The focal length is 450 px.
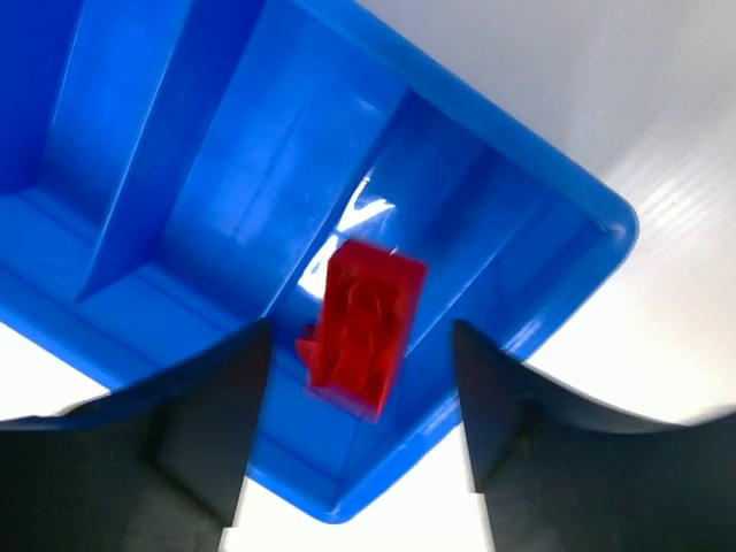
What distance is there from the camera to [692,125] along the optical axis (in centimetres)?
20.0

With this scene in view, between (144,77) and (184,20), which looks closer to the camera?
(184,20)

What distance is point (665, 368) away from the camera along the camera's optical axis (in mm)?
247

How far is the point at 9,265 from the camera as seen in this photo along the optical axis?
0.22m

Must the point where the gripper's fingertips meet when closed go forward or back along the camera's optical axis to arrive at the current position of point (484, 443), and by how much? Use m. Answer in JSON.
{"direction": "back", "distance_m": 0.041}

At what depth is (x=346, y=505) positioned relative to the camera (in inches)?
8.46

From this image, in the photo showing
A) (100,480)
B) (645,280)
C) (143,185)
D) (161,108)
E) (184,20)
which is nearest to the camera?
(100,480)

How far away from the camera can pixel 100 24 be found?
0.740 ft

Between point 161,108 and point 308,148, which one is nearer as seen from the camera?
point 161,108

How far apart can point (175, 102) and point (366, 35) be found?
9.9cm

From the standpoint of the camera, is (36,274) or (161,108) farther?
(36,274)

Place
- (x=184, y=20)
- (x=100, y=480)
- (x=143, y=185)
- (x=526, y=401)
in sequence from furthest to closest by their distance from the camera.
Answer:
(x=143, y=185) → (x=184, y=20) → (x=526, y=401) → (x=100, y=480)

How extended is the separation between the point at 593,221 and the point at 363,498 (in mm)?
158

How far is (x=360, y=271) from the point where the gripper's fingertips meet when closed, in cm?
2.0

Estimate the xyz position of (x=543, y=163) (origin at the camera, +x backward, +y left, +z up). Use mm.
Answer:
(-144, -53, 35)

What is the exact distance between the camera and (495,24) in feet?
0.65

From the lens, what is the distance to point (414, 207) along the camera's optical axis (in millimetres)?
234

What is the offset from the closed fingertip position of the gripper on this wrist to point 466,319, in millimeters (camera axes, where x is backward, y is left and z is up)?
(-73, -49, -4)

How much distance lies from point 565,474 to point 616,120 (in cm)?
19.2

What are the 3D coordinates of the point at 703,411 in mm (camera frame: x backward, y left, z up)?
(-254, -185, -79)

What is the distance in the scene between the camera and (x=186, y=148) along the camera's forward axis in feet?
0.75

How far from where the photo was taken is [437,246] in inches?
9.43

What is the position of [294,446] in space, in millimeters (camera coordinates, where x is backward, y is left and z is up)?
(-236, 44, -91)

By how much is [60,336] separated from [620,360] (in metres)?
0.29

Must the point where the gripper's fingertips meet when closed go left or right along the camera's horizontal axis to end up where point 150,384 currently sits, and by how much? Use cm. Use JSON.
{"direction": "left", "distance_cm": 4.0}

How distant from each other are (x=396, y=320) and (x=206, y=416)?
0.08 metres

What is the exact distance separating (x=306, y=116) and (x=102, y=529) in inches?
7.78
